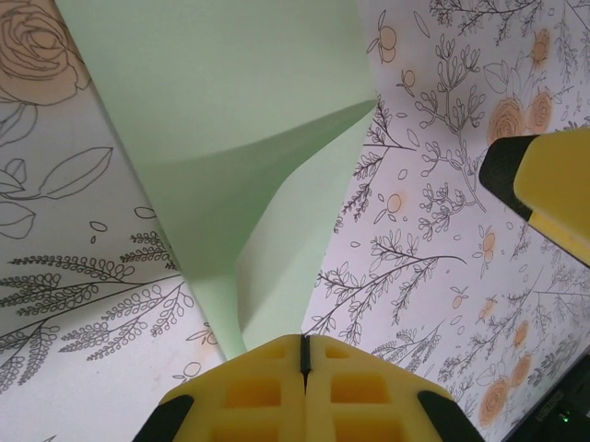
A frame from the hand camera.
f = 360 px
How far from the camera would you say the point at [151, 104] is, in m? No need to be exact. 0.10 meters from the camera.
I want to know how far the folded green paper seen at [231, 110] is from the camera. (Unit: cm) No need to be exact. That's 11 centimeters.
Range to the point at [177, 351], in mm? The camera is 121 millimeters from the point at [177, 351].
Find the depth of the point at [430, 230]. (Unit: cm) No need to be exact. That's 18 centimeters.
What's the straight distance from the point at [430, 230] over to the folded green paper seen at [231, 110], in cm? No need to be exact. About 12 centimeters.
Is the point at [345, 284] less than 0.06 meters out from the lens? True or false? False
